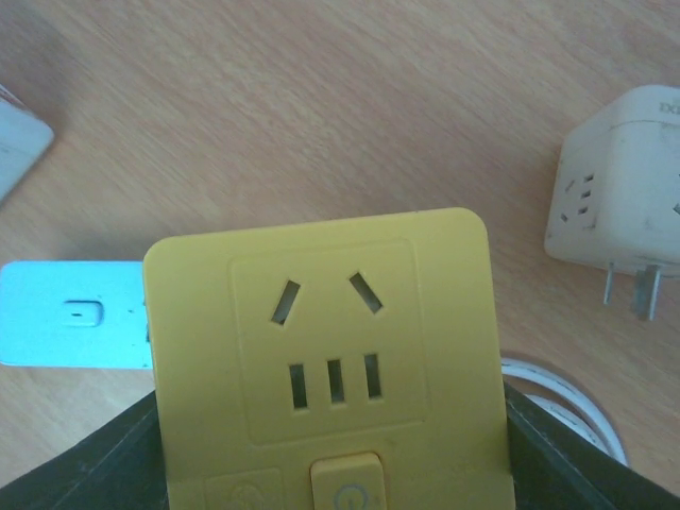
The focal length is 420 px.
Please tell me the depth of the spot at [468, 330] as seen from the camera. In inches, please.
2.8
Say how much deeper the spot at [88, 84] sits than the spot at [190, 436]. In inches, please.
5.5
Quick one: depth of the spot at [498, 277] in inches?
7.5
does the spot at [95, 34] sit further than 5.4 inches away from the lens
yes
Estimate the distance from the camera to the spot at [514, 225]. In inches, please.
7.6
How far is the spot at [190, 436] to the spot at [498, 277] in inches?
6.2
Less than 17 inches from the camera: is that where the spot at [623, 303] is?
yes
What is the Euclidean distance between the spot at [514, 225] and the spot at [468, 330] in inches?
5.4
